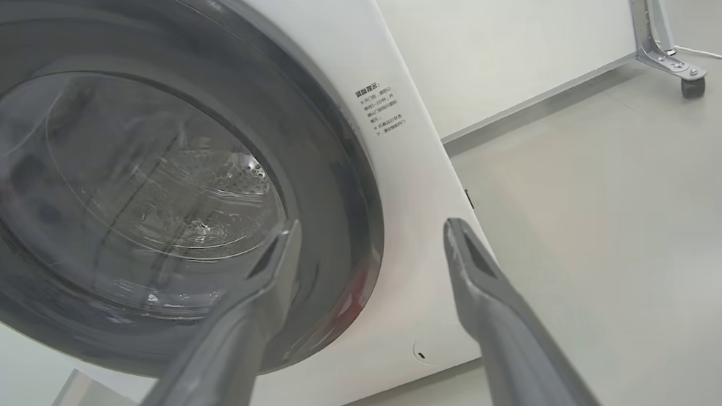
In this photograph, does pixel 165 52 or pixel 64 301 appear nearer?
pixel 165 52

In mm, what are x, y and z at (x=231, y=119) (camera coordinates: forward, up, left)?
(332, 74, 113)

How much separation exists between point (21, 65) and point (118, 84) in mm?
66

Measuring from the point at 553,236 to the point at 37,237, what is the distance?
77.4 cm

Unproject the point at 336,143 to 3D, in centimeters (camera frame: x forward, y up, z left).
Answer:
(32.7, 5.3, 2.1)

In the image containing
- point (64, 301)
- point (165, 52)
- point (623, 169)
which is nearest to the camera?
point (165, 52)

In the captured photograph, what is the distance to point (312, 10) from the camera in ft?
0.947

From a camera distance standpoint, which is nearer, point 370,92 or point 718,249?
point 370,92

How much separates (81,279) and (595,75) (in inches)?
43.44

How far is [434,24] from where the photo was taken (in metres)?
0.831

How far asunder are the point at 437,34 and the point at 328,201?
650mm

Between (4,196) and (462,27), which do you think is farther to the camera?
(462,27)

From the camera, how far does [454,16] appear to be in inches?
32.35

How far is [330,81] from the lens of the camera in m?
0.315

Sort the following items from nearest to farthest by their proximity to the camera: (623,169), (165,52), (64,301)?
(165,52) → (64,301) → (623,169)

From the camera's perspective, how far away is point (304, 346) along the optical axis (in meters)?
0.449

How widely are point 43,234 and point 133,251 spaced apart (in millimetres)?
89

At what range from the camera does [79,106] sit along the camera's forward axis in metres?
0.351

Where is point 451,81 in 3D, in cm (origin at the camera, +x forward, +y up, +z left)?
(90.3, 30.1, -22.3)

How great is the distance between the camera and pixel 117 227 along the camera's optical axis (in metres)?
0.450

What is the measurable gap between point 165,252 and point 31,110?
0.673ft

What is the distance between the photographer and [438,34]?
84.1 cm

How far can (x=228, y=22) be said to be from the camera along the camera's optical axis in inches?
10.85
